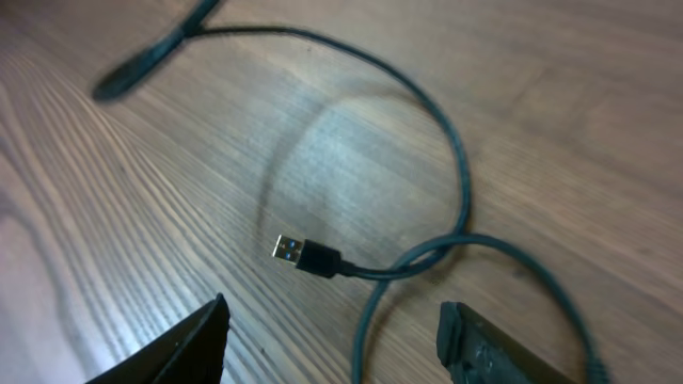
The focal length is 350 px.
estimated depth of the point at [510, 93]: 0.23 meters
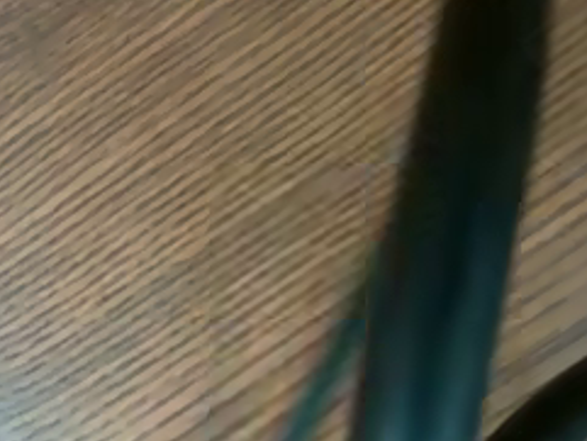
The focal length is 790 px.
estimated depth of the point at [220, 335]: 0.16 meters
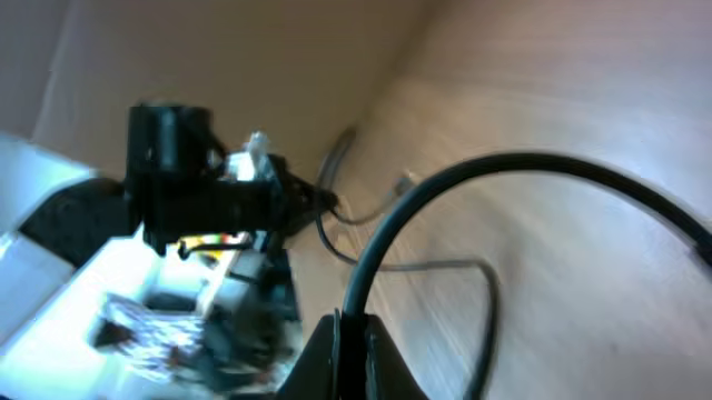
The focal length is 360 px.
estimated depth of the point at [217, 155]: 0.36 meters
